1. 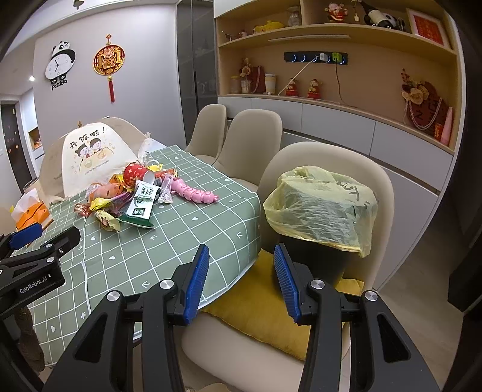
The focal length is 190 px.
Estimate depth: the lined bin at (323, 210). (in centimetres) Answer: 26.7
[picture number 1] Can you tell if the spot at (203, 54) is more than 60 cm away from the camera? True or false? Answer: True
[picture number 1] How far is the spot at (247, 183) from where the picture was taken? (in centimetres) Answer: 116.7
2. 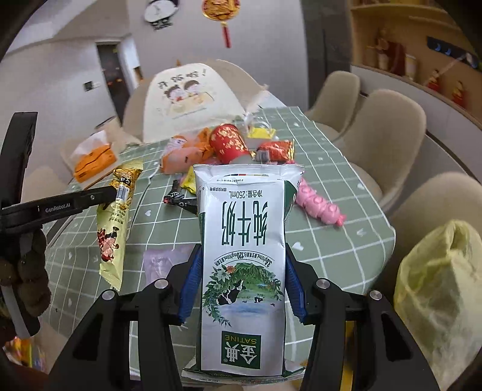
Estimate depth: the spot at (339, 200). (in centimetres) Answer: 27.6
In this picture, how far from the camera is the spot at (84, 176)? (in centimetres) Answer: 40.4
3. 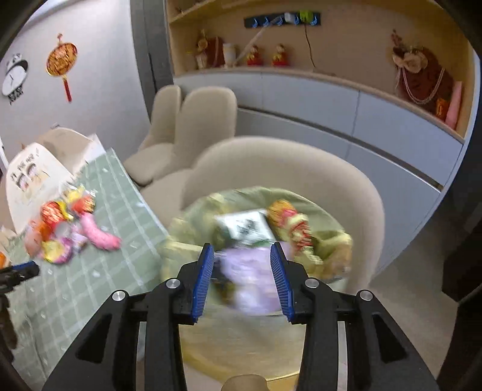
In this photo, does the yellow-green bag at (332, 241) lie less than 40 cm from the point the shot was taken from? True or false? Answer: True
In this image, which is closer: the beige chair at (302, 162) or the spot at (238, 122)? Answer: beige chair at (302, 162)
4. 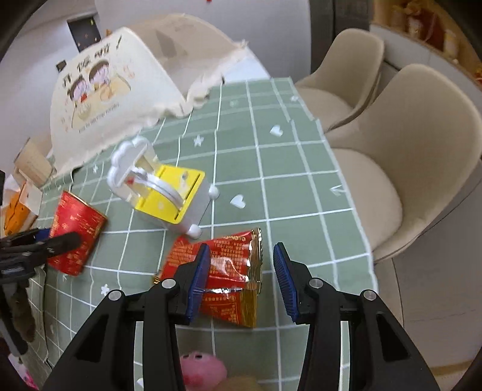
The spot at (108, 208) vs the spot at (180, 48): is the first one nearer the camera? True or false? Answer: True
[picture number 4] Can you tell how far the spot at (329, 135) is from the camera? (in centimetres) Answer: 64.8
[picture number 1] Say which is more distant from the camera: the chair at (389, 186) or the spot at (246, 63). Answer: spot at (246, 63)
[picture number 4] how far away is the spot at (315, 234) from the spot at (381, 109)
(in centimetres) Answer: 62.5
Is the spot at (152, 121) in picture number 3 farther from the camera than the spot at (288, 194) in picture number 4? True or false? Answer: True
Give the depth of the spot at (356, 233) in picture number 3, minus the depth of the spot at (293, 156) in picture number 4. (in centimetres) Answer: 4.2
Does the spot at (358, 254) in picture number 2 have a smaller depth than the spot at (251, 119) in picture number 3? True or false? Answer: True
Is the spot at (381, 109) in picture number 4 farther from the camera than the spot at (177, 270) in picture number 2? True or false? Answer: True
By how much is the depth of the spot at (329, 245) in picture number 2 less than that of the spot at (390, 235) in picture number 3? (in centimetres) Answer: 38.4
